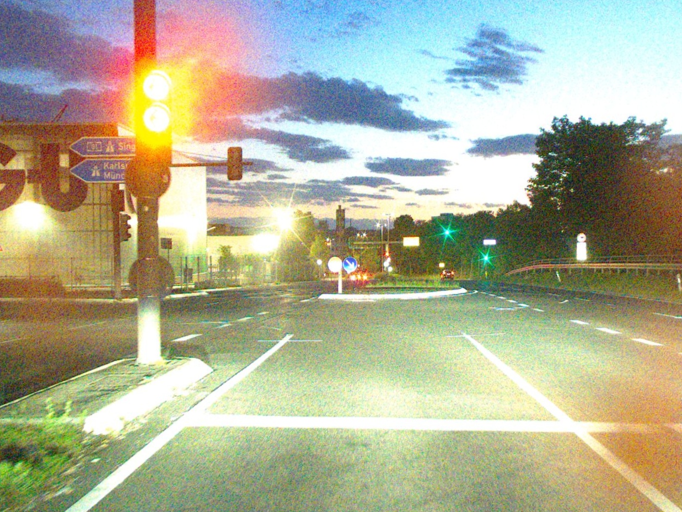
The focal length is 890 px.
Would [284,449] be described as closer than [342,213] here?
Yes

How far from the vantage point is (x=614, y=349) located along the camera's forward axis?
1581 cm

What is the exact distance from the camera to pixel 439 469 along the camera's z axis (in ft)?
21.8

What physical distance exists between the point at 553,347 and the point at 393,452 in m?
9.55

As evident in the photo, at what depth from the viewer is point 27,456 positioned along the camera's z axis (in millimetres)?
7161

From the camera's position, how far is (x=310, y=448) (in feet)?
23.6

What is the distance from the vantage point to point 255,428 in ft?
26.4

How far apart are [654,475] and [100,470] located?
13.0ft

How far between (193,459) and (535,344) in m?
10.9

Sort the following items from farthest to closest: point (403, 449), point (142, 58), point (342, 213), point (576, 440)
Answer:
point (342, 213) > point (142, 58) > point (576, 440) > point (403, 449)

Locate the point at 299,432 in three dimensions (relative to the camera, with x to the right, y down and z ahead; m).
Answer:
(-0.37, 1.49, 7.93)

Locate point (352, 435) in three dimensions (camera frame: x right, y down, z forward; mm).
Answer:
(101, 1485, 7761)

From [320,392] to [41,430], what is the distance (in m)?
3.42

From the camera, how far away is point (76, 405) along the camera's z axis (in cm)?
847

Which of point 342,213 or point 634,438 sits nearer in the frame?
point 634,438

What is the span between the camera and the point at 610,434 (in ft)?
25.2

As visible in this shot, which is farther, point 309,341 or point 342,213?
point 342,213

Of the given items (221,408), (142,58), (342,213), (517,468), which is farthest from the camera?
(342,213)

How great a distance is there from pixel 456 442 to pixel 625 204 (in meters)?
59.8

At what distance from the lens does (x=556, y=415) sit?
28.6 feet

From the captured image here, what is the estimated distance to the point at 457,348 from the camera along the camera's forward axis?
15876mm

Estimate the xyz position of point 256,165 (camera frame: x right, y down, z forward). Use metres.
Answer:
(-3.65, -3.72, 38.78)

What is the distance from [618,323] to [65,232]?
5329 centimetres
